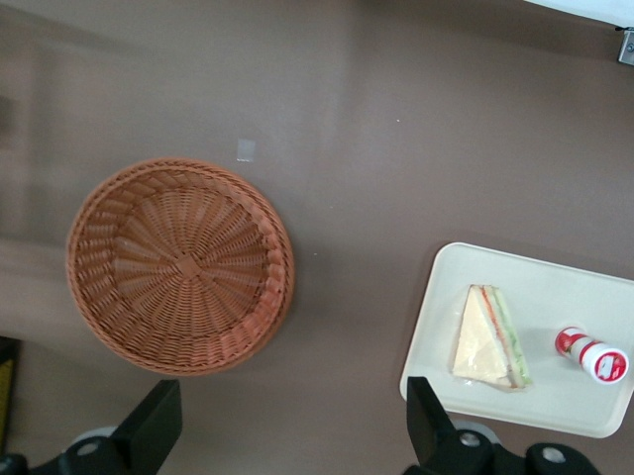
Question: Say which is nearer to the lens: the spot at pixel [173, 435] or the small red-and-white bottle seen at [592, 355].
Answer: spot at pixel [173, 435]

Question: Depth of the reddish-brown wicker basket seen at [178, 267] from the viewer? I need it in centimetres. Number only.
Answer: 54.5

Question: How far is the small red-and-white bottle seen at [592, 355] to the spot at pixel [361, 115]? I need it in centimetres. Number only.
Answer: 46.2

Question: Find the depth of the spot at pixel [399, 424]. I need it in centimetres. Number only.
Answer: 61.4

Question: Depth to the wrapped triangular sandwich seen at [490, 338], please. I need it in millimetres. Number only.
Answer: 536

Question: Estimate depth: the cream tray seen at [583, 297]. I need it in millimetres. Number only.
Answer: 591

